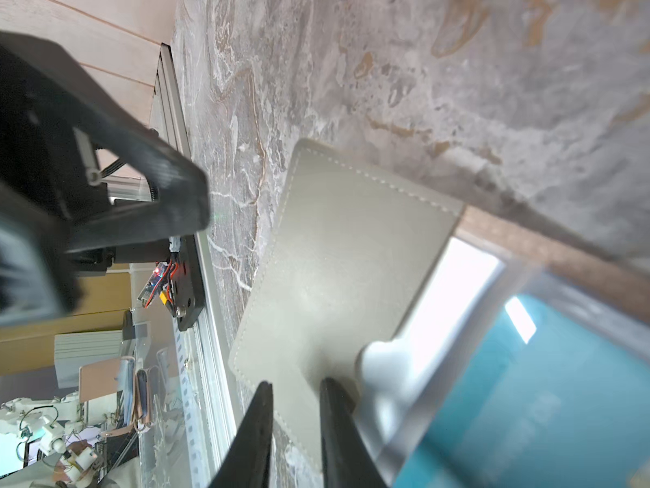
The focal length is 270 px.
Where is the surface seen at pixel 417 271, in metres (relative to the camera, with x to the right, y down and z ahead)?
(0.024, 0.007, 0.076)

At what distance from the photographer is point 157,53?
41.6 cm

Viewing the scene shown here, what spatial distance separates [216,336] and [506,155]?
0.714 feet

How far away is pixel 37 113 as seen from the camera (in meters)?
0.071

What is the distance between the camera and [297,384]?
0.337 feet

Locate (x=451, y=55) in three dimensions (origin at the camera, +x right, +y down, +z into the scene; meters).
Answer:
(0.035, -0.050, 0.080)

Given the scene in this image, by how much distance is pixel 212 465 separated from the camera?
0.721 feet

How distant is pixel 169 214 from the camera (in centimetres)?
6.9

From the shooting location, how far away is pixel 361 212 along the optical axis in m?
0.085

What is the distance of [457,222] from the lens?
0.070 metres

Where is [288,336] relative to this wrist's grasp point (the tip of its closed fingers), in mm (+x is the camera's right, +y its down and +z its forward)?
(-3, -16, 9)

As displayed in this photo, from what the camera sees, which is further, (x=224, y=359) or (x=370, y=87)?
(x=224, y=359)

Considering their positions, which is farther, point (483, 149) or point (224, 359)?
point (224, 359)

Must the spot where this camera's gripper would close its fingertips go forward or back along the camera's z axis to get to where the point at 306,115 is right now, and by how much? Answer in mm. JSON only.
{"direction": "forward", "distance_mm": 35}

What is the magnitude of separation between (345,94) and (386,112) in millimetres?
24

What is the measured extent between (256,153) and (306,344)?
11.6 cm

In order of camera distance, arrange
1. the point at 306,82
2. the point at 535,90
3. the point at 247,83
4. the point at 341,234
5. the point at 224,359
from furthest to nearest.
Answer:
1. the point at 224,359
2. the point at 247,83
3. the point at 306,82
4. the point at 341,234
5. the point at 535,90

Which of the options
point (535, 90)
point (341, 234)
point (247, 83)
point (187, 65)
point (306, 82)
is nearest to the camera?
point (535, 90)

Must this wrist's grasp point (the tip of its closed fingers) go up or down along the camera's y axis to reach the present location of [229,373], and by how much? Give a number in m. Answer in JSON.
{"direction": "down", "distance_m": 0.041}

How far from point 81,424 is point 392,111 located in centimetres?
102.2

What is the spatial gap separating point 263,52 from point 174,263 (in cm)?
21.0

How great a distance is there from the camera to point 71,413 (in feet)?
2.191

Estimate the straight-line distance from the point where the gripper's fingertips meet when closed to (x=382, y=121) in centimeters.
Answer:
9.5

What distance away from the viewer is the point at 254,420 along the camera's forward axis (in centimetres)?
7.3

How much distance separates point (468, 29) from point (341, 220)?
0.059 meters

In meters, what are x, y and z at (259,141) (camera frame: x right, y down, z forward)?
(-0.041, -0.059, 0.163)

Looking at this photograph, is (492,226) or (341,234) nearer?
(492,226)
